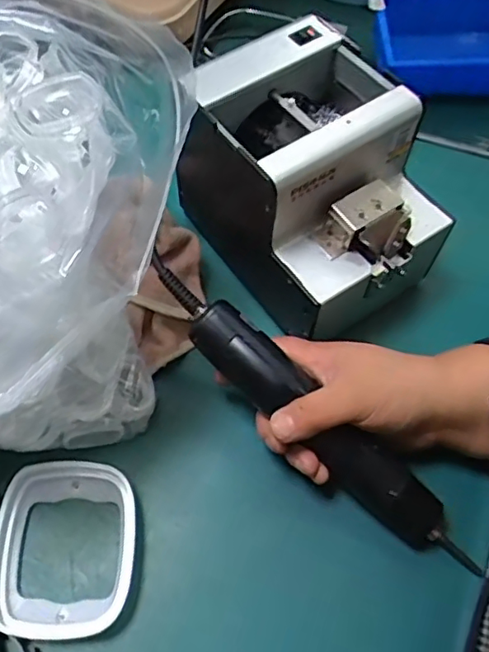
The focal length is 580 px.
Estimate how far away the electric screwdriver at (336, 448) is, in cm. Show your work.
Edge pixels: (153, 267), (482, 573)
Real size parallel to the image plane ~ 29.6 cm
Size in pixels = sqrt((482 - 153)**2 + (573 - 267)**2) = 449 px
Distance from the camera = focal length * real size / size in pixels = 580 * 29.6 / 449 = 38.2 cm
